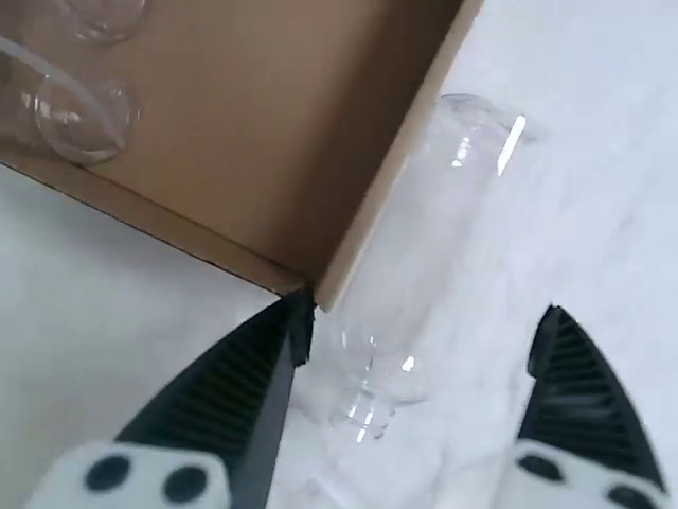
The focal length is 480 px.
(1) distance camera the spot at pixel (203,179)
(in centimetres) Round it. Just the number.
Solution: 18
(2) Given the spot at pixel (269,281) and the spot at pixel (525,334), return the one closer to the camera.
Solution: spot at pixel (269,281)
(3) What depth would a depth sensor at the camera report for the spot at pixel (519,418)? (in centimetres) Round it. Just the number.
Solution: 17
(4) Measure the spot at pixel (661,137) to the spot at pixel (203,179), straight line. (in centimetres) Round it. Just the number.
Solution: 17
